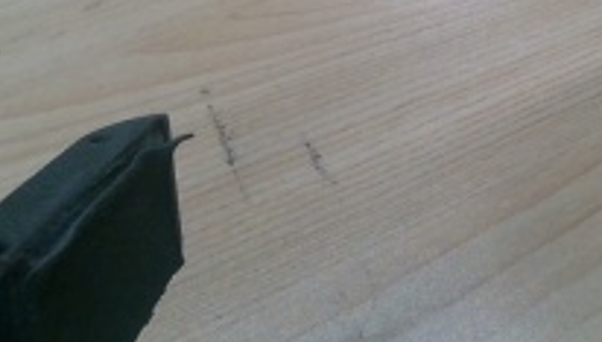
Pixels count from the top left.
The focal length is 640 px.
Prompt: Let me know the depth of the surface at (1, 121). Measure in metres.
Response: 0.198

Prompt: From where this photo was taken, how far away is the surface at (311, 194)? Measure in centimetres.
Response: 17.1

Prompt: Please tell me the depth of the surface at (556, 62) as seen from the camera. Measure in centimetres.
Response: 18.3

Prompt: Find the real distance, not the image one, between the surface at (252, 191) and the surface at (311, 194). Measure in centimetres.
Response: 1.6

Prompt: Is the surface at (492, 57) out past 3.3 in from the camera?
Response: yes

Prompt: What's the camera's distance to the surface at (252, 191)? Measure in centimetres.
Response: 17.4

